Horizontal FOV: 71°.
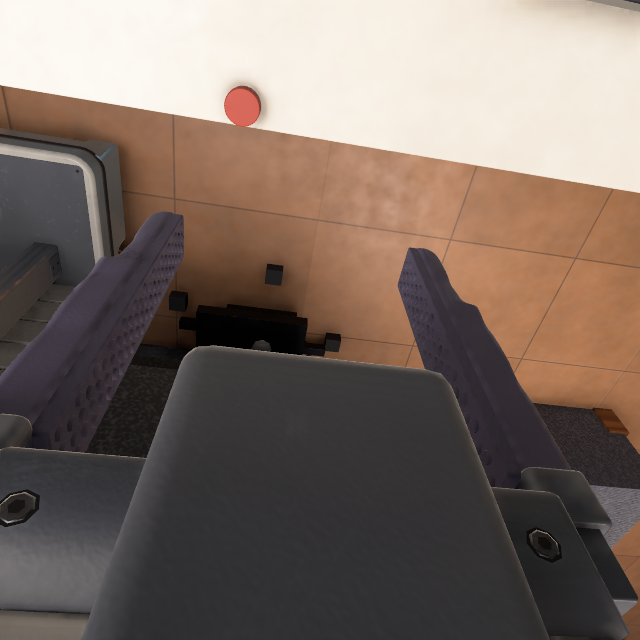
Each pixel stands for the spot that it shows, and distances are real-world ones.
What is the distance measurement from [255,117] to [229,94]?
0.099 feet

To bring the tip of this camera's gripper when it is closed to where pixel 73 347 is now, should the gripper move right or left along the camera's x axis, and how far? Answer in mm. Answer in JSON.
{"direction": "left", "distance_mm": 42}

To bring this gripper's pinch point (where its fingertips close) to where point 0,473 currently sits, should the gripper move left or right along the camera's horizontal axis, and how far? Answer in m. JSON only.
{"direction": "left", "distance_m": 0.031}

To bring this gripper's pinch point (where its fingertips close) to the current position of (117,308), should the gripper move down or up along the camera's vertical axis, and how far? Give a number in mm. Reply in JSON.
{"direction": "down", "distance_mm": 23}

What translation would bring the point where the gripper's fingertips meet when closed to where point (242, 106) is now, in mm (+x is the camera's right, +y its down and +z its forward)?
(-64, -176, 258)

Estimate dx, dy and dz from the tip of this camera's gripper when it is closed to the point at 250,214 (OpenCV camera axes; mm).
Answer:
(-188, -273, 1107)

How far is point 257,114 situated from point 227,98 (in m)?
0.03

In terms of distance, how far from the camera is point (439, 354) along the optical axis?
12.3 cm

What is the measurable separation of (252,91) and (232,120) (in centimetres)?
3.2

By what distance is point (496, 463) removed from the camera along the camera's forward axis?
3.48 inches

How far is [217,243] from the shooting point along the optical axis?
132.2cm

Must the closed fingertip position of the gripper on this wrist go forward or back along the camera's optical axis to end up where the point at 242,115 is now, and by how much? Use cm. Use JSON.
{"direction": "forward", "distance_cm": 26.3}

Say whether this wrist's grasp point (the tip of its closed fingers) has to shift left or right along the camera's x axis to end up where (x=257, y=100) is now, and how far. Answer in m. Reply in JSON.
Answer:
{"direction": "left", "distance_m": 0.050}

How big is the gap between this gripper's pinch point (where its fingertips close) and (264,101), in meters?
0.33

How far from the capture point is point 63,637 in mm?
43

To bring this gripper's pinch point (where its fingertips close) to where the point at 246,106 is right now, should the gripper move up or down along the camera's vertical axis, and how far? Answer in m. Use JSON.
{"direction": "up", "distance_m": 0.176}

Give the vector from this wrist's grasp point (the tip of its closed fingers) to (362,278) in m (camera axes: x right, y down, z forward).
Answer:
(0.141, -0.104, 1.233)

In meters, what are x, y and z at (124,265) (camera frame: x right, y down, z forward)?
(-0.053, -0.015, 0.121)

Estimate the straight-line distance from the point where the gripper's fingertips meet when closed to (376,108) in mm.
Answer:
338

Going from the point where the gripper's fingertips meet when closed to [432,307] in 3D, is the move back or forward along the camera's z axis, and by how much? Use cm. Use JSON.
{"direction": "back", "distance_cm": 3.3}
